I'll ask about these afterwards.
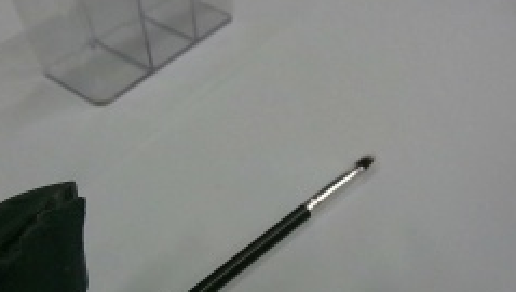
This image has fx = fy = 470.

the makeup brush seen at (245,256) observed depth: 207mm
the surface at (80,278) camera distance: 84mm
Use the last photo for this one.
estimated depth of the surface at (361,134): 268mm
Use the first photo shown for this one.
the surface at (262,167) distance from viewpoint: 250mm
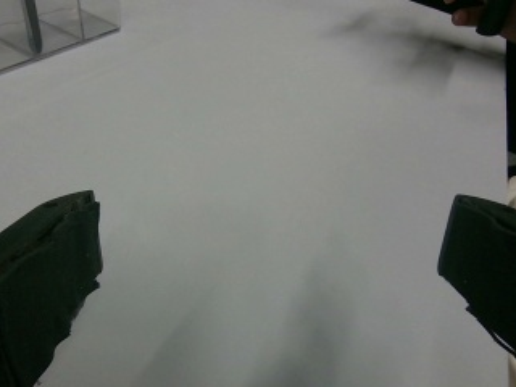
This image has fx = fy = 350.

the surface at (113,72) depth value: 239mm
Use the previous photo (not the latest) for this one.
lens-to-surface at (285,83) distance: 300mm
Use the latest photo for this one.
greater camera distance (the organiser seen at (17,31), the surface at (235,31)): the surface at (235,31)
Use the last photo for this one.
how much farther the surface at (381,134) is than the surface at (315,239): 81mm
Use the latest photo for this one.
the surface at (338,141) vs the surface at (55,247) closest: the surface at (55,247)
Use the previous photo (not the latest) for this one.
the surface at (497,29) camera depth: 345mm
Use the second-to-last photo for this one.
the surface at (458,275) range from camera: 205mm
